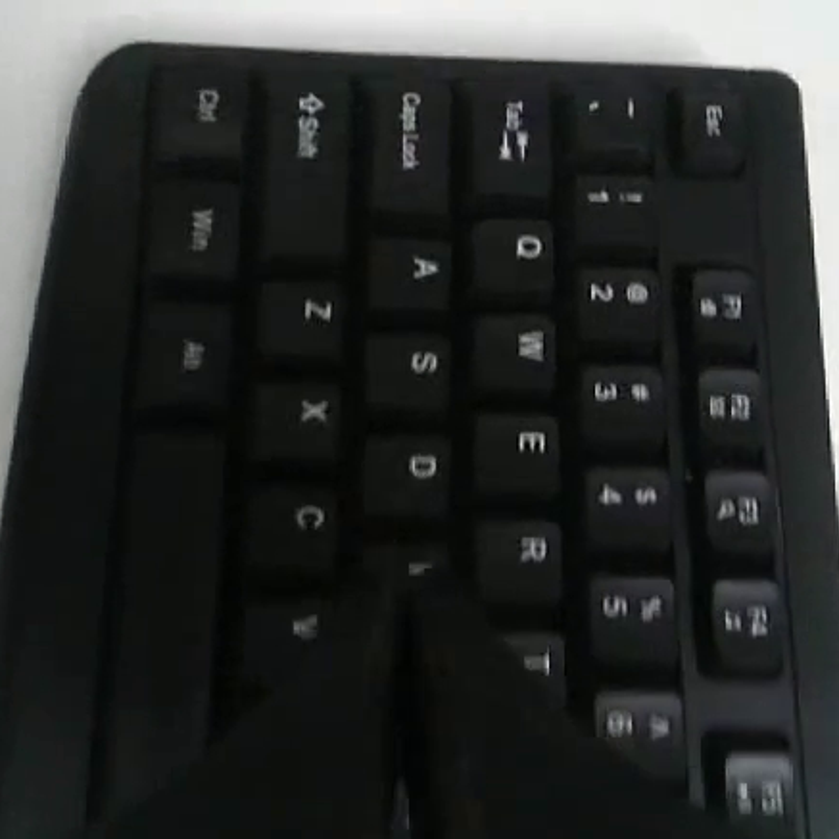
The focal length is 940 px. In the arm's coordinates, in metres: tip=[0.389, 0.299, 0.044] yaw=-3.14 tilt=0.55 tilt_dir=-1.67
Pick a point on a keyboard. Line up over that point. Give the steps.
Keyboard: pixel (386, 317)
Going straight down, the gripper lands at: (383, 668)
Gap right in the picture ≈ -0.001 m
Gap up in the picture ≈ 0.060 m
Picture right, in the arm's axes = (cos(yaw), sin(yaw)) = (cos(-3.14), sin(-3.14)) = (-1.000, -0.002)
Picture up, in the arm's axes = (-sin(yaw), cos(yaw)) = (0.002, -1.000)
Move = gap right × picture right + gap up × picture up = -0.001 × (-1.000, -0.002) + 0.060 × (0.002, -1.000) = (0.001, -0.060) m
Goal = tip + move = (0.389, 0.299) + (0.001, -0.060) = (0.390, 0.239) m
Length of the move = √(0.001² + (-0.060)²) = 0.060 m
Lined up to begin with (within 0.02 m)? 0.060 ≥ 0.02, so no
